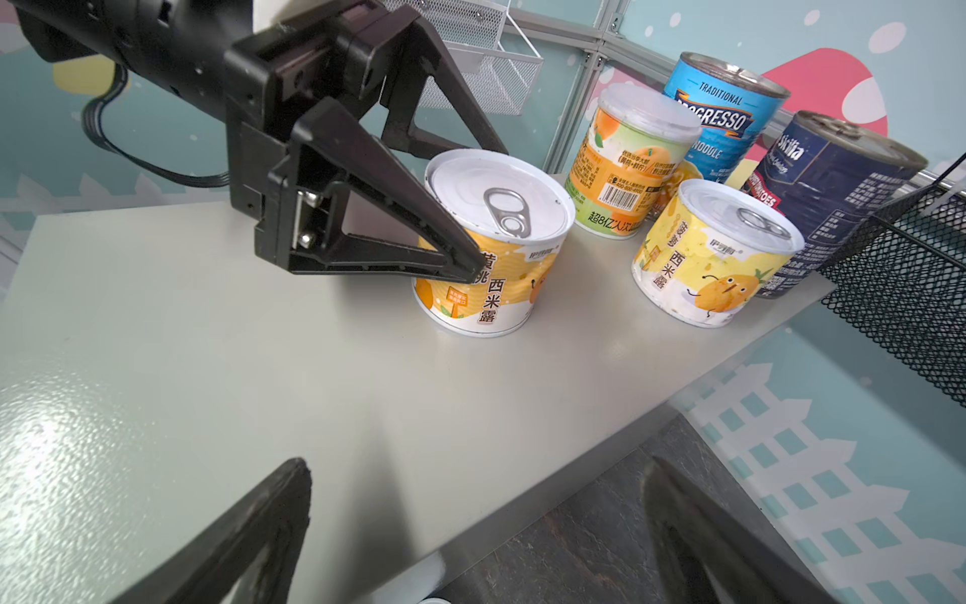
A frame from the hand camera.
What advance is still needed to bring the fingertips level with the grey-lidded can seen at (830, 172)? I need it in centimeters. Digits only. 15.3
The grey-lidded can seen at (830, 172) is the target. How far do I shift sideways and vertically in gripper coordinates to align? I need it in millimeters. 224 to the right, then 53 up
